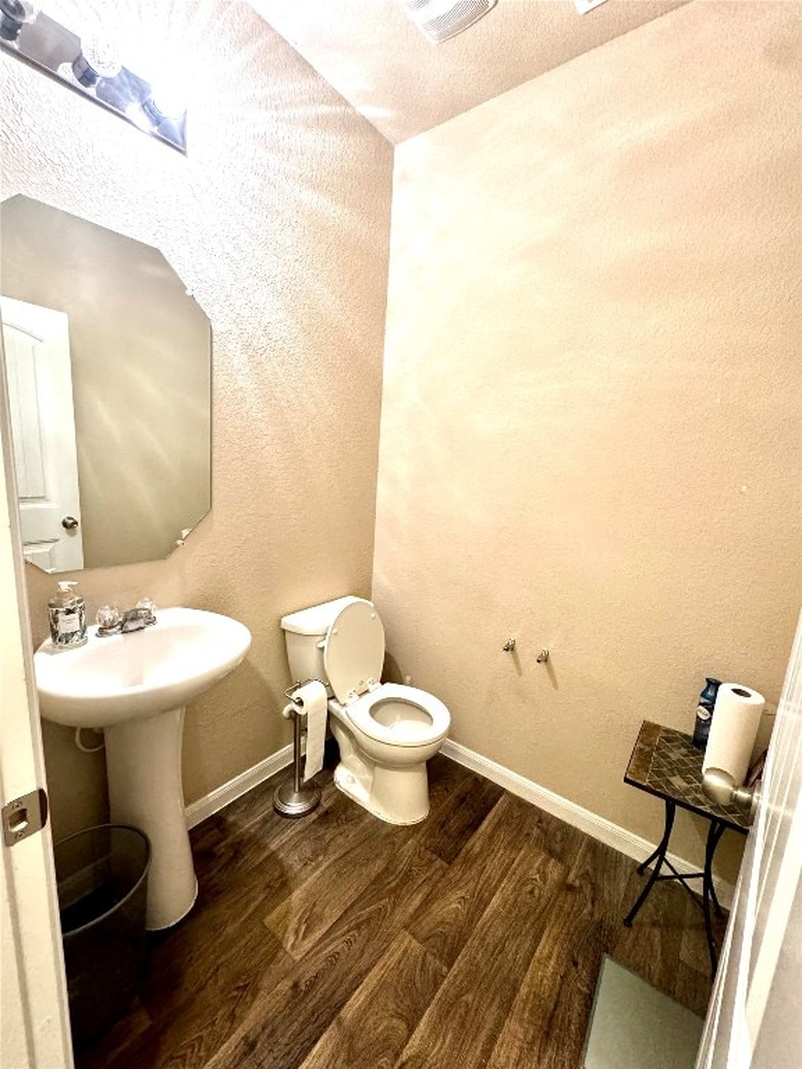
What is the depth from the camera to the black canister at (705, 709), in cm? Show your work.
Edge pixels: (713, 678), (696, 748)
Physical size across the view ~ 22.1 cm
Size in pixels = sqrt((713 - 696)**2 + (748 - 678)**2) = 72 px
Focal length ~ 430 px
Depth = focal length * physical size / size in pixels = 430 * 22.1 / 72 = 132.0 cm
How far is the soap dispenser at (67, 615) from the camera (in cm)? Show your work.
Edge pixels: (64, 580), (69, 648)
Physical size across the view ~ 17.3 cm
Size in pixels = sqrt((69 - 64)**2 + (648 - 580)**2) = 68 px
Depth = focal length * physical size / size in pixels = 430 * 17.3 / 68 = 109.4 cm
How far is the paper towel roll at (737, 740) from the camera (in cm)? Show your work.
Edge pixels: (744, 685), (722, 774)
Physical size across the view ~ 25.1 cm
Size in pixels = sqrt((744 - 722)**2 + (774 - 685)**2) = 92 px
Depth = focal length * physical size / size in pixels = 430 * 25.1 / 92 = 117.3 cm
